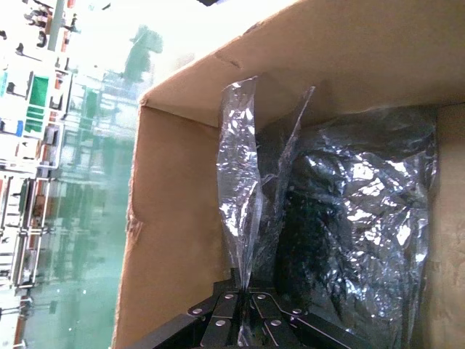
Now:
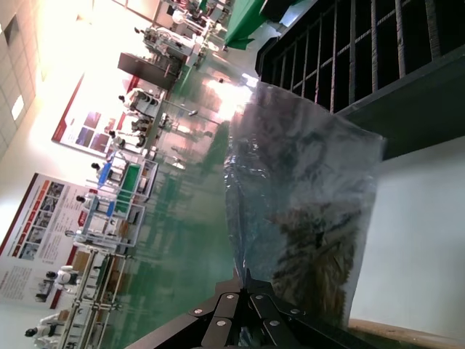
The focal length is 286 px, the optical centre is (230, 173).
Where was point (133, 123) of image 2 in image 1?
[26, 16]
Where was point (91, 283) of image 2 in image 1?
[13, 210]
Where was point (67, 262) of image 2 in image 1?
out of view
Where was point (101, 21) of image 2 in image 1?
out of view
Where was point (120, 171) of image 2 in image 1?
[23, 84]
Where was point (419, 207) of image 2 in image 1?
out of view
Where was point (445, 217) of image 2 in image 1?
out of view
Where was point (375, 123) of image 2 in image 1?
out of view
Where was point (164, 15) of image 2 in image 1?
out of view
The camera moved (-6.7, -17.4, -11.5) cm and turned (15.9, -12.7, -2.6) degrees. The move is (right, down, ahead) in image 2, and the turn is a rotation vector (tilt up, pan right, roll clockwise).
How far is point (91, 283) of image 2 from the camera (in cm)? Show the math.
In image 1: (13, 210)
Lens distortion: small
Corrected for the turn = (13, 210) rotated by (-15.9, 12.7, 2.6) degrees = (86, 277)
Disparity in y = 277 − 283 = -6 px, too small to triangulate
Depth by eye ≈ 591.2 cm
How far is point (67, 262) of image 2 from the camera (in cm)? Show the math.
In image 1: out of view, so can't triangulate
Depth by eye ≈ 640.9 cm
